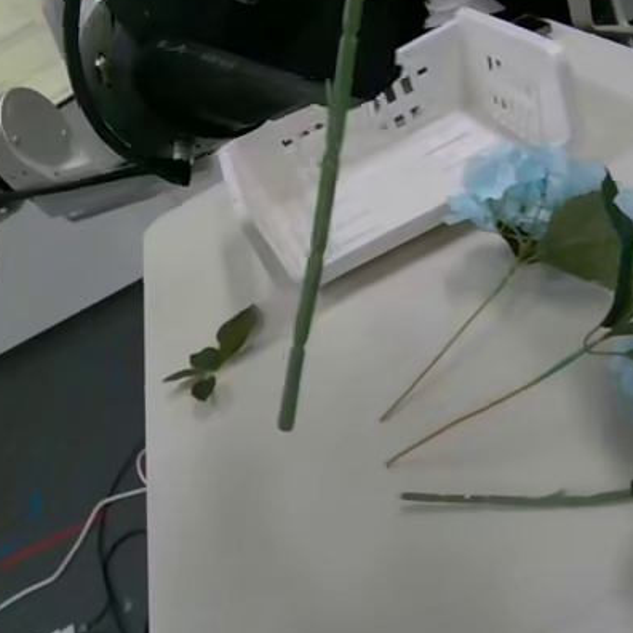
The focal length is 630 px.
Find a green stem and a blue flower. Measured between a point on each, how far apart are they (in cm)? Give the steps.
Green stem: at (513, 266), depth ≈ 59.2 cm
Blue flower: at (509, 184), depth ≈ 57.4 cm
Difference in the image plane ≈ 7.2 cm
Depth difference = 59.2 - 57.4 = 1.8 cm
Straight-line distance = √(difference in the image plane² + depth difference²) = √(7.2² + 1.8²) = 7.4 cm
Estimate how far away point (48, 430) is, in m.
2.169
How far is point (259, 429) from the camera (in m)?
0.590
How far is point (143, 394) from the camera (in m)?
2.102
